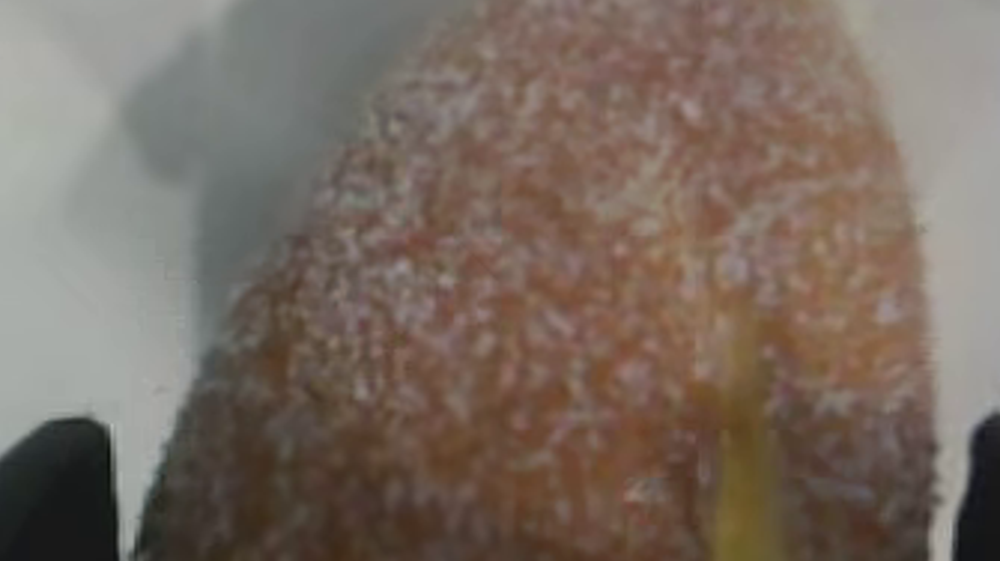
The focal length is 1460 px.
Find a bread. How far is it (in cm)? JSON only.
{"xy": [553, 428], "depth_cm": 9.7}
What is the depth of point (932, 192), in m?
0.152
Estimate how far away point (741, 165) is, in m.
0.106
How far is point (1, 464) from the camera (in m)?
0.110
